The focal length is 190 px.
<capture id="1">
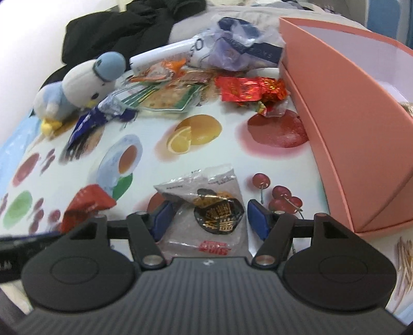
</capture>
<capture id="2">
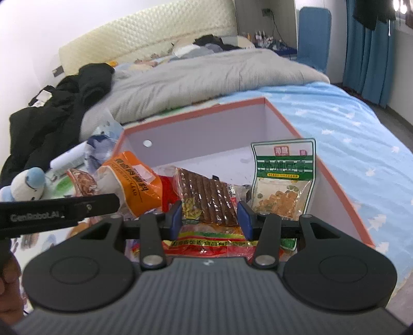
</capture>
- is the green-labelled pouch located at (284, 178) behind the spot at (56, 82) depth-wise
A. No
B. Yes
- A. No
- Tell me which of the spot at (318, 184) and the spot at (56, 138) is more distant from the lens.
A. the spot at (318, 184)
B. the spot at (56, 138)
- B. the spot at (56, 138)
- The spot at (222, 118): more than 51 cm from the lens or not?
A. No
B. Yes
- A. No
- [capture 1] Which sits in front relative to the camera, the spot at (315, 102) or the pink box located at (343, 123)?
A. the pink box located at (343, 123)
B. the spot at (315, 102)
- A. the pink box located at (343, 123)
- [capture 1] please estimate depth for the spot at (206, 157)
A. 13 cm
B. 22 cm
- B. 22 cm
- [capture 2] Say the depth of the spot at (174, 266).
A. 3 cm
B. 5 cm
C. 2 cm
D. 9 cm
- B. 5 cm
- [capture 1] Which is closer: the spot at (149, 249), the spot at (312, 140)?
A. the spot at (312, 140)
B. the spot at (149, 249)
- B. the spot at (149, 249)
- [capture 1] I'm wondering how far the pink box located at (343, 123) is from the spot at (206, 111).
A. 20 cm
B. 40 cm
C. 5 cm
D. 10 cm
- A. 20 cm
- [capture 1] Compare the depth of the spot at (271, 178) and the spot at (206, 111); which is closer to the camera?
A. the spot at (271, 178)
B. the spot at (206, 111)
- A. the spot at (271, 178)
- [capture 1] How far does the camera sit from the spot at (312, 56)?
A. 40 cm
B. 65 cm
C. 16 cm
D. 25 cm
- C. 16 cm
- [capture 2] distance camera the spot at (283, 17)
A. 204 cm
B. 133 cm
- B. 133 cm
